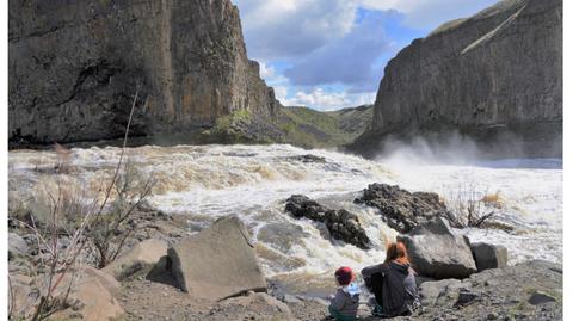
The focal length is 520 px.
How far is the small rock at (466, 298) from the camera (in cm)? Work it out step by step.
Endpoints: (455, 304), (480, 296)
Actual size ≈ 30.6 cm
Size in the image = √((480 - 455)² + (304 - 296)²) = 26 px
Distance = focal length · actual size / size in the image = 520 · 30.6 / 26 = 612.0 cm
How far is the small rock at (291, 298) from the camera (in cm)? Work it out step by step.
Endpoints: (282, 297), (301, 301)
Actual size ≈ 28.8 cm
Size in the image = √((301 - 282)² + (301 - 297)²) = 19 px
Distance = focal length · actual size / size in the image = 520 · 28.8 / 19 = 788.2 cm
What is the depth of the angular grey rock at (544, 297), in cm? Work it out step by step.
Endpoints: (528, 302), (555, 297)
Actual size ≈ 29.9 cm
Size in the image = √((555 - 528)² + (302 - 297)²) = 27 px
Distance = focal length · actual size / size in the image = 520 · 29.9 / 27 = 575.9 cm
